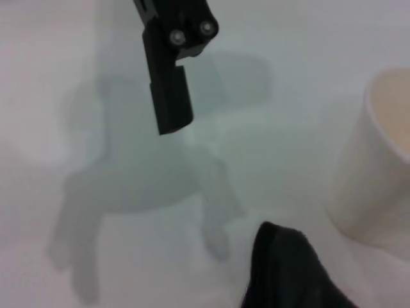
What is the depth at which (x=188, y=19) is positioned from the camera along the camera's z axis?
14.9 centimetres

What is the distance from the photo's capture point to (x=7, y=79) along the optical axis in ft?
0.910

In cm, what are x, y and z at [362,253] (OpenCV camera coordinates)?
(9.3, 6.0, 23.7)

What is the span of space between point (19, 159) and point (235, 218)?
0.456ft

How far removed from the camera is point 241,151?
26.8cm

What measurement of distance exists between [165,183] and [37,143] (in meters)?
0.086

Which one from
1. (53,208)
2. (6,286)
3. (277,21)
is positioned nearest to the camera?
(6,286)

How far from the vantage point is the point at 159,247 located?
8.78 inches

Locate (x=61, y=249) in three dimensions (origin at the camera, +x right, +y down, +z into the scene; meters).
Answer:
(-0.082, 0.052, 0.215)

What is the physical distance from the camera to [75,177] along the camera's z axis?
241 millimetres

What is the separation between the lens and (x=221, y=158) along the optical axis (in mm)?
263

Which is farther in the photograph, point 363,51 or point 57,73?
point 363,51

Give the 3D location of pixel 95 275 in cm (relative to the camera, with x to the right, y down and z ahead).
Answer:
(-6.1, 6.5, 21.0)

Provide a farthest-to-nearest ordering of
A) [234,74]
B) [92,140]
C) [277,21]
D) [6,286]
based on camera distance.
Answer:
[277,21]
[234,74]
[92,140]
[6,286]

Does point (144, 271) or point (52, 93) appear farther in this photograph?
point (52, 93)

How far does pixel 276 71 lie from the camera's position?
1.042 feet

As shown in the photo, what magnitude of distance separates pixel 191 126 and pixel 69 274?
12.4cm

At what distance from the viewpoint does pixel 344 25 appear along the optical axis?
362 mm

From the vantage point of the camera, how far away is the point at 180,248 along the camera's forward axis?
224 millimetres

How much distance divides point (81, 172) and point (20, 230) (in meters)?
0.048

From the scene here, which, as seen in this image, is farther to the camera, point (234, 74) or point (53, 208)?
point (234, 74)

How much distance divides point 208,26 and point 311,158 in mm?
151
